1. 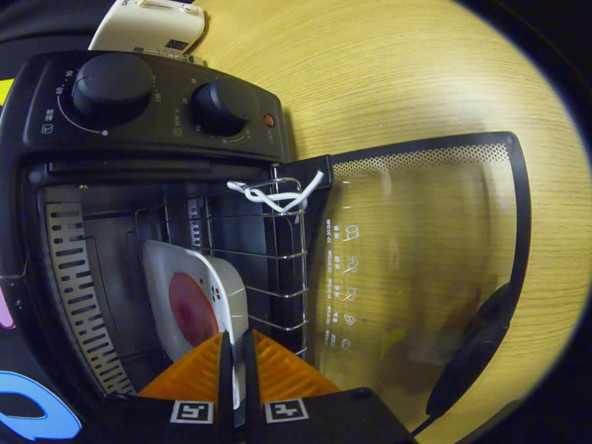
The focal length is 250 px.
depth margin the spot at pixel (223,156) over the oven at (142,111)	39 millimetres
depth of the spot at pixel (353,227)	164 millimetres
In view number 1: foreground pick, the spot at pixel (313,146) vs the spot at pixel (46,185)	the spot at pixel (46,185)
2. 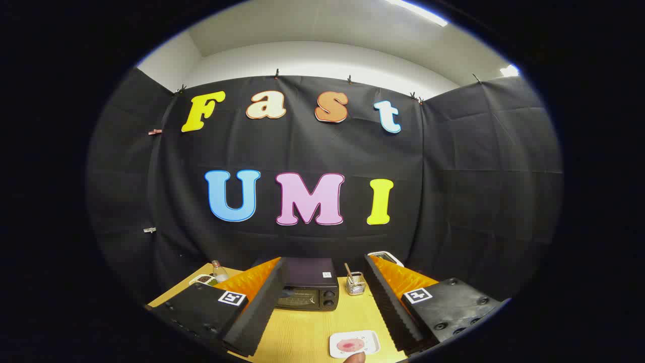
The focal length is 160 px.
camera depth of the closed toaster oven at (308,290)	419 millimetres
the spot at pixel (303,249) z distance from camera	820 millimetres
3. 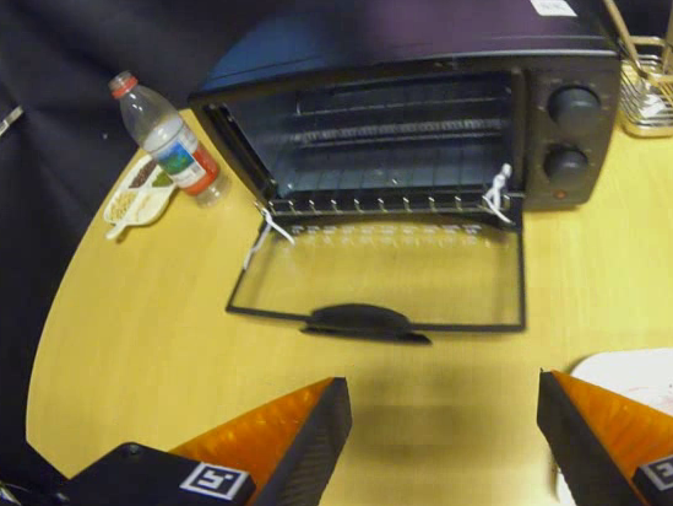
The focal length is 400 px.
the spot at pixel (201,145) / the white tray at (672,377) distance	530 millimetres
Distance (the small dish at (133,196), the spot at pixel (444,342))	509 millimetres
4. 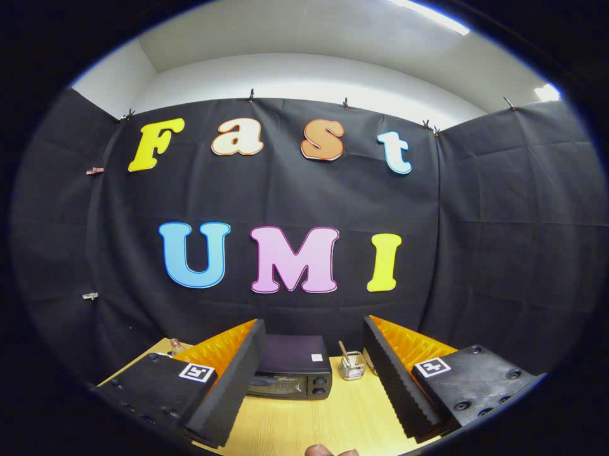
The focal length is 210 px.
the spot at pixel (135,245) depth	705 millimetres
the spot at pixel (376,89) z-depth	1084 millimetres
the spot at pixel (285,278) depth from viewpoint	794 millimetres
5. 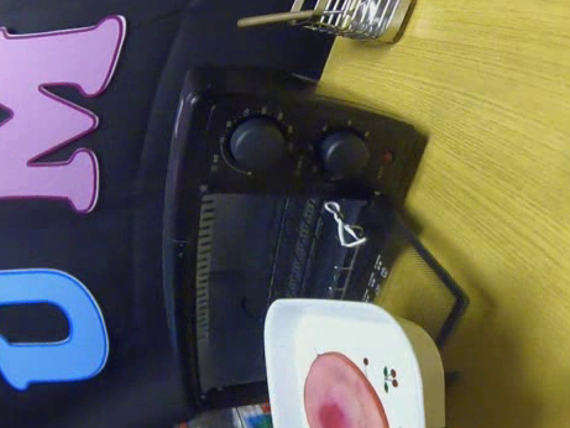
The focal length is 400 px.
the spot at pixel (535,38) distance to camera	208 millimetres
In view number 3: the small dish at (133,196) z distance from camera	563 millimetres
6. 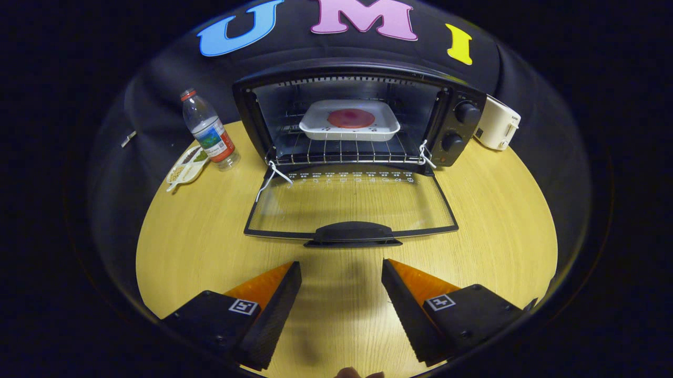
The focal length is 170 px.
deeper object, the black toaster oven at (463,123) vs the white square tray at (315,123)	the white square tray
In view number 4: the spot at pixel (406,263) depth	885 millimetres
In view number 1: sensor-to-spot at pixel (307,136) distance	177 millimetres
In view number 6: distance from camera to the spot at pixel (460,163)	287 millimetres
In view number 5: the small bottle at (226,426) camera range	452 millimetres
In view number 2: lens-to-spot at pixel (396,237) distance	935 millimetres
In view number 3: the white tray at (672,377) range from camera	208 millimetres
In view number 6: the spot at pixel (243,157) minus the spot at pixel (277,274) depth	204 millimetres
